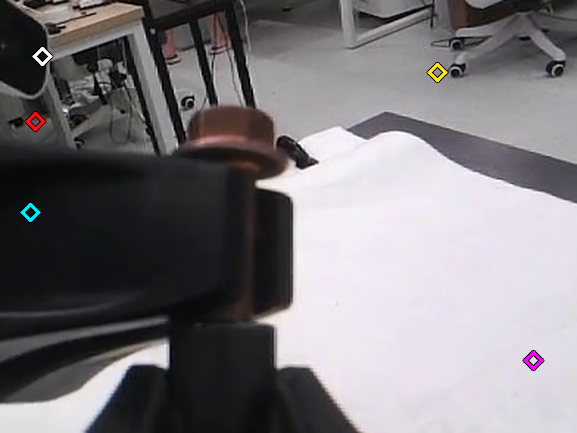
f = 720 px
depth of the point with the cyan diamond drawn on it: 11 cm
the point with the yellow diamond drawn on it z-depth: 303 cm
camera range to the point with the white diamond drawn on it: 21 cm
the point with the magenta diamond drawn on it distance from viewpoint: 47 cm
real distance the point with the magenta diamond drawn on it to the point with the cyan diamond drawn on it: 42 cm
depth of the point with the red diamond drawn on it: 321 cm
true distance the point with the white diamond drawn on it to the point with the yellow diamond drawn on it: 295 cm
